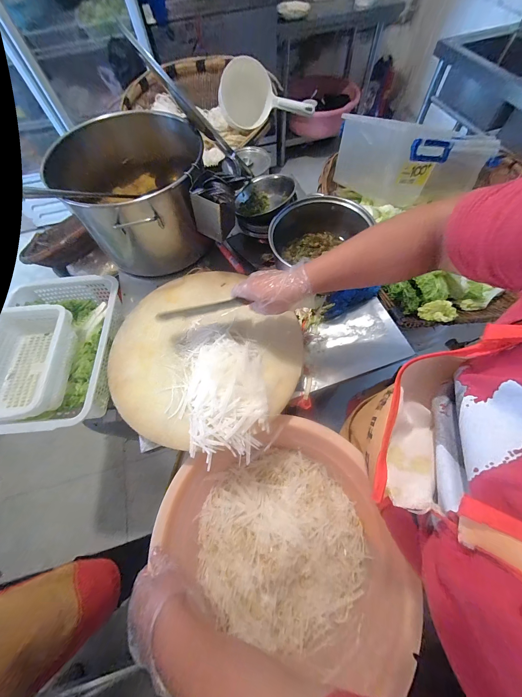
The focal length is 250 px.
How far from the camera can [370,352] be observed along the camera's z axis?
0.550 meters

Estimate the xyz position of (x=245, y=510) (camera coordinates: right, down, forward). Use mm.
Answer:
(-32, 341, 531)

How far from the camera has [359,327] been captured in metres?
0.571

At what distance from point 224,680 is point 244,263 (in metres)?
0.683

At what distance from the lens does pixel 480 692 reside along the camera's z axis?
135mm

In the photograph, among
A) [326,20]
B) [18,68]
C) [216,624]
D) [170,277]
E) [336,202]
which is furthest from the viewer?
[326,20]

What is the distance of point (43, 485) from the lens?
1.257m

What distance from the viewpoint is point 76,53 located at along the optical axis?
3.876 feet

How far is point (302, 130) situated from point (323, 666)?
258.4 cm

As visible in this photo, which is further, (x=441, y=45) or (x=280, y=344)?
(x=441, y=45)

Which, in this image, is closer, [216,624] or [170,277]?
[216,624]

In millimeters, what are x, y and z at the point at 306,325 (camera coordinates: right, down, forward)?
(104, -52, 575)

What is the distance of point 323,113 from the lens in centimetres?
167.8

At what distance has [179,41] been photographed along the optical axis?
125.3 cm

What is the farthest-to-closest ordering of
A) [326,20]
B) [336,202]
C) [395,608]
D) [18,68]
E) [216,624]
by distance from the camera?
[326,20], [18,68], [336,202], [216,624], [395,608]

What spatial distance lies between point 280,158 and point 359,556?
8.314 feet

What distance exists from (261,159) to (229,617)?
3.393 ft

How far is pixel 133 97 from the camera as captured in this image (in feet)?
2.835

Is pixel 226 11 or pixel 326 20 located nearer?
pixel 226 11

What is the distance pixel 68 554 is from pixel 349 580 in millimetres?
1404

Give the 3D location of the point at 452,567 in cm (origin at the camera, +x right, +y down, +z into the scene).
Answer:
(13.1, 14.9, 17.1)

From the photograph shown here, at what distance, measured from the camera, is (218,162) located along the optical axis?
0.757 m

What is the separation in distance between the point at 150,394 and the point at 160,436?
0.282ft
